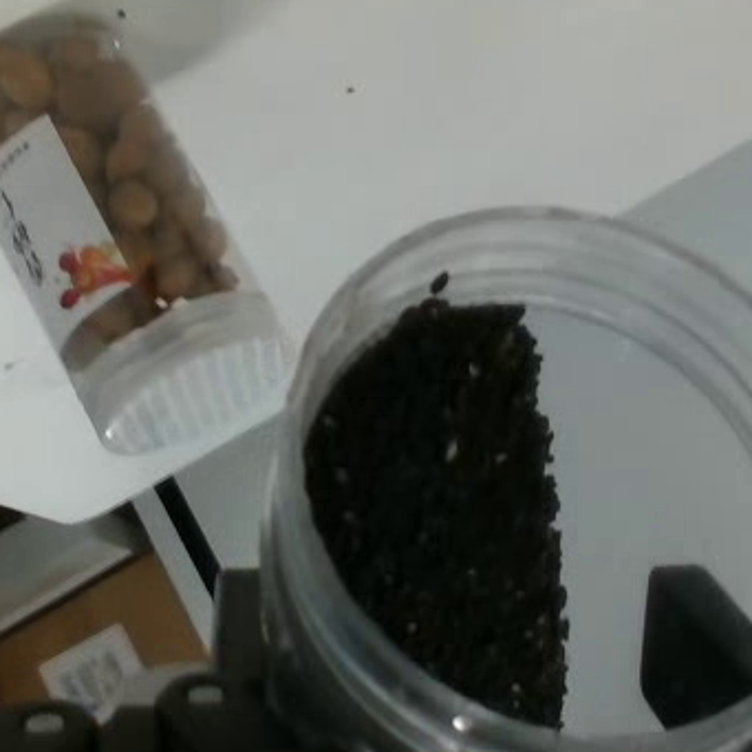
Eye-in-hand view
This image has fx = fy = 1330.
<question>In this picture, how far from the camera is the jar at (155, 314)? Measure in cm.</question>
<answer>~37.0 cm</answer>
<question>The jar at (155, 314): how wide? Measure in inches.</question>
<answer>~2.4 in</answer>
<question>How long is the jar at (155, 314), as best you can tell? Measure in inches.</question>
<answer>~5.2 in</answer>
